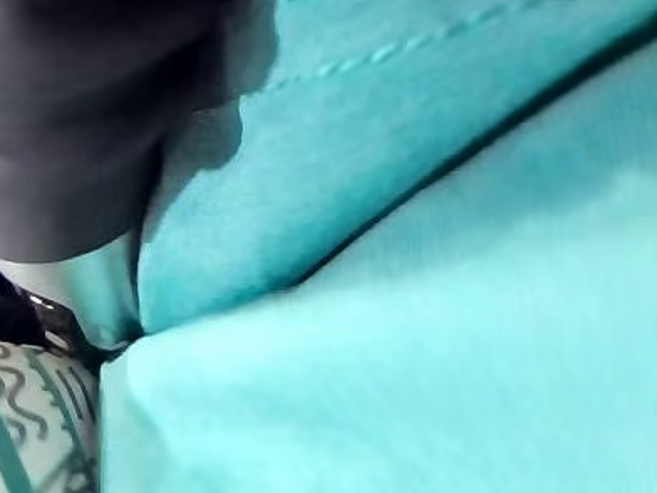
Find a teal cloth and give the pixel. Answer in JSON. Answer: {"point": [517, 341]}
